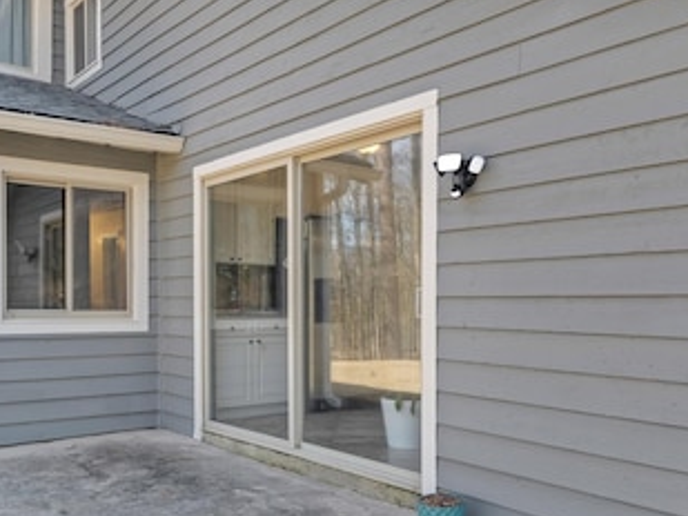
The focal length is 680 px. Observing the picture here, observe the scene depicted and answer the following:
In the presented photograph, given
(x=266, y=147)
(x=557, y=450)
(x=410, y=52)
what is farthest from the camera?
(x=266, y=147)

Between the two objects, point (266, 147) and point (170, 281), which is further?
point (170, 281)

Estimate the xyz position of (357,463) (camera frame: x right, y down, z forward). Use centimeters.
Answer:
(7, 123, 396)

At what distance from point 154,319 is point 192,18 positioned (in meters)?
2.43

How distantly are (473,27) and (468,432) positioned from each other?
196 centimetres

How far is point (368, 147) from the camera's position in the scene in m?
4.05

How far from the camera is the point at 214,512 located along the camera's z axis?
347 centimetres

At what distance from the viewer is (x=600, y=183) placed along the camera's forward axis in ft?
9.53

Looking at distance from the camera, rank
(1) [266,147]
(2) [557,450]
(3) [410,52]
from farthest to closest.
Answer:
(1) [266,147], (3) [410,52], (2) [557,450]

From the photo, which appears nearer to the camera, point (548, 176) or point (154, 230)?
point (548, 176)

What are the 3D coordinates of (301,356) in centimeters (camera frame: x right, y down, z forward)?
(-28, 66, 440)

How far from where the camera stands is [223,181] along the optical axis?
515 centimetres

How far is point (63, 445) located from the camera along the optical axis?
16.3ft

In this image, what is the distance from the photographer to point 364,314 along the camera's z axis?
402 cm

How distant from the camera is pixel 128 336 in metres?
5.57

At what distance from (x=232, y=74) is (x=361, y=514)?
10.6 ft

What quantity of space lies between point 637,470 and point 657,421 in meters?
0.22

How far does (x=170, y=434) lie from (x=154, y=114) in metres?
2.70

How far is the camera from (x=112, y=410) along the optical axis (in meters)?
5.45

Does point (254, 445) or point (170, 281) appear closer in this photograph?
point (254, 445)

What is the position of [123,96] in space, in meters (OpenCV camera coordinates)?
(-2.01, -1.44, 6.23)

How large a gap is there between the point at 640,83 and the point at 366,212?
64.9 inches

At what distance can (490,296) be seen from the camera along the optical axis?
3270 millimetres
